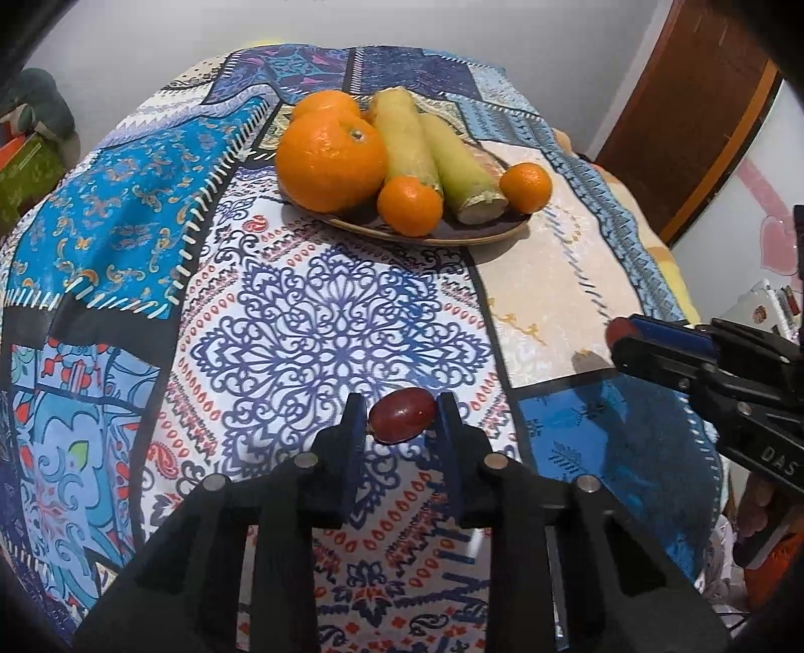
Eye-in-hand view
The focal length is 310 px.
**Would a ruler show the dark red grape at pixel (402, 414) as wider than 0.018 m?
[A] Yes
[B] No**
[A] Yes

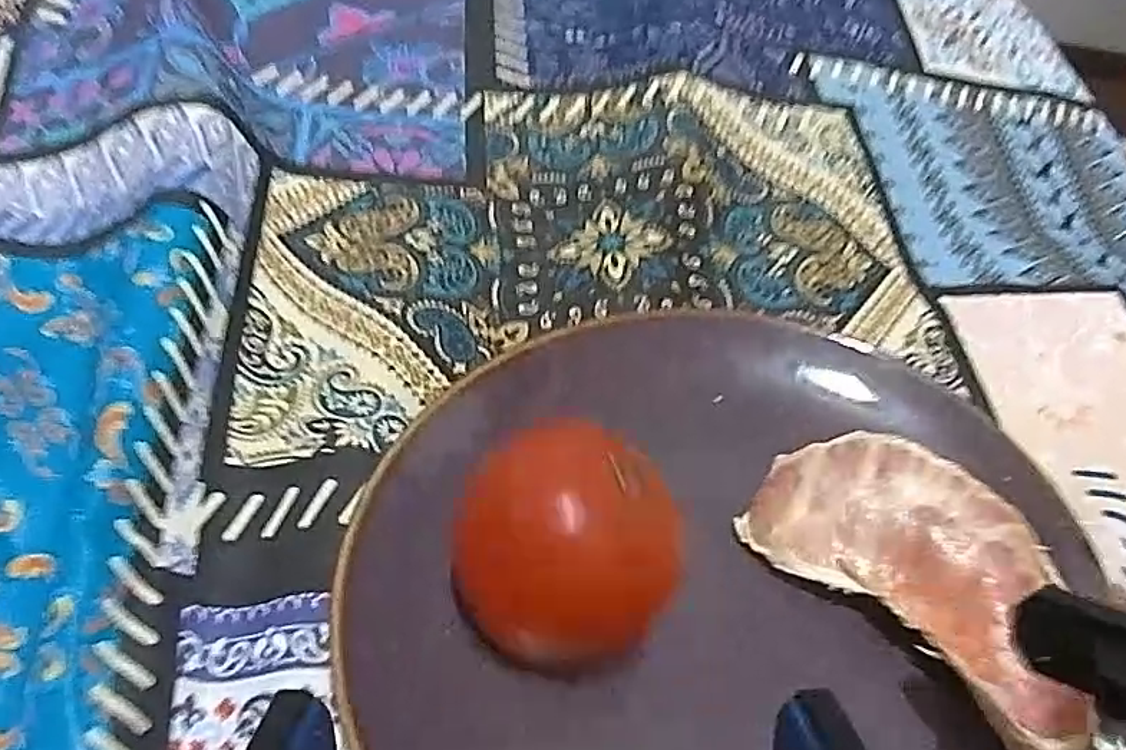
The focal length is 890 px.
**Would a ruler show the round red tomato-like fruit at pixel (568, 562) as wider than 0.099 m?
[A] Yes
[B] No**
[B] No

